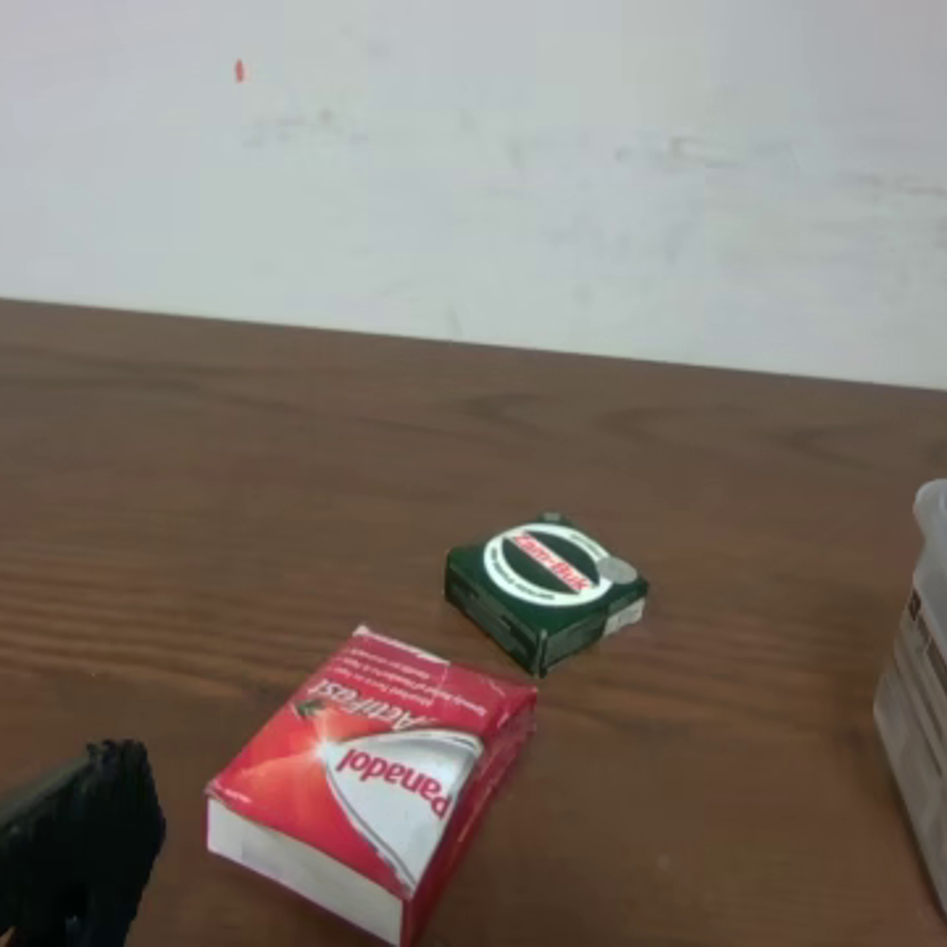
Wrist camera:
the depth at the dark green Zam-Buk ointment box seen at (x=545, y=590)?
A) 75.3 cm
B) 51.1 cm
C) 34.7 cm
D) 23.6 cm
C

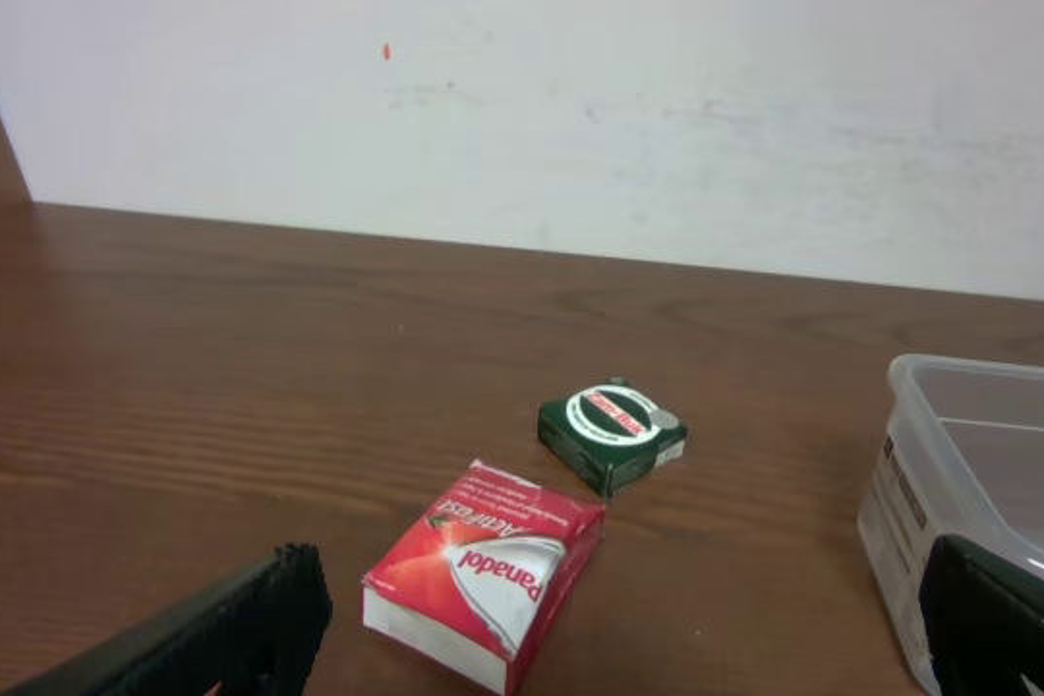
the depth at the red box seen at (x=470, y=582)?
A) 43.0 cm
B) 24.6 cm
B

